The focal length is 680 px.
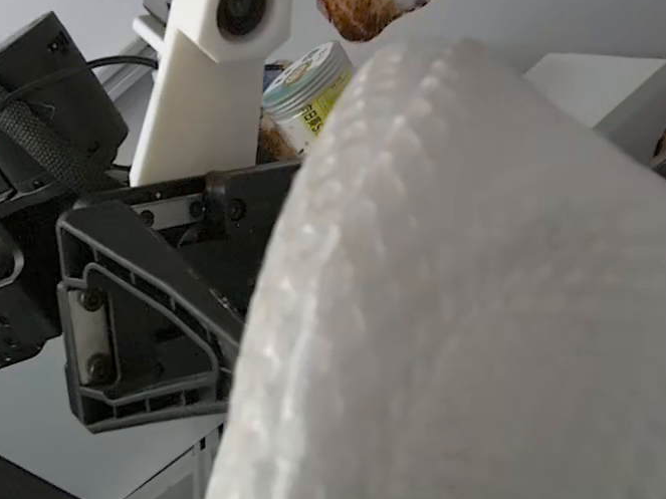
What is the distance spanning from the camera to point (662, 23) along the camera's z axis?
77.3 cm

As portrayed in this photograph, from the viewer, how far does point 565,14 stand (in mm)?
749

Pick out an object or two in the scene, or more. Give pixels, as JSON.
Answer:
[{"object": "laundry bag", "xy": [516, 399]}]

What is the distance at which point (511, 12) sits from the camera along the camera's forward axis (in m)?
0.736

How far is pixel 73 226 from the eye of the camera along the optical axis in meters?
0.219

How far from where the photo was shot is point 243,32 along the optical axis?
24.3cm
